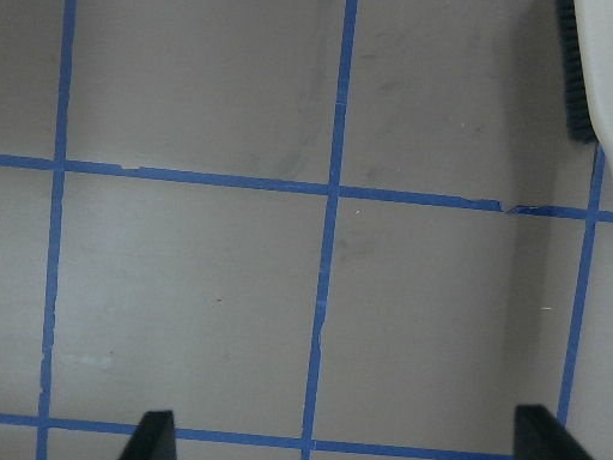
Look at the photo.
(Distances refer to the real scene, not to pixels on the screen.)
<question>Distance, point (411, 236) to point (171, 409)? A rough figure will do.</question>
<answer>274 millimetres</answer>
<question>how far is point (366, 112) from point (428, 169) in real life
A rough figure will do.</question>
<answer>75 millimetres</answer>
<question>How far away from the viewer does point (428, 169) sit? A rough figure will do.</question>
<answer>497 millimetres</answer>
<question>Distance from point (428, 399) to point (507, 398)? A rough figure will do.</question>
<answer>75 millimetres</answer>
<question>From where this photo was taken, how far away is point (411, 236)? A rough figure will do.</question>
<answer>505 millimetres</answer>
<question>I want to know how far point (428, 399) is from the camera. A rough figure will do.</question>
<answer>524 millimetres</answer>
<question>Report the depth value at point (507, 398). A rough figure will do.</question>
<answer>525 millimetres</answer>
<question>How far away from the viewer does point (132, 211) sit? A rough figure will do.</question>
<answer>496 millimetres</answer>
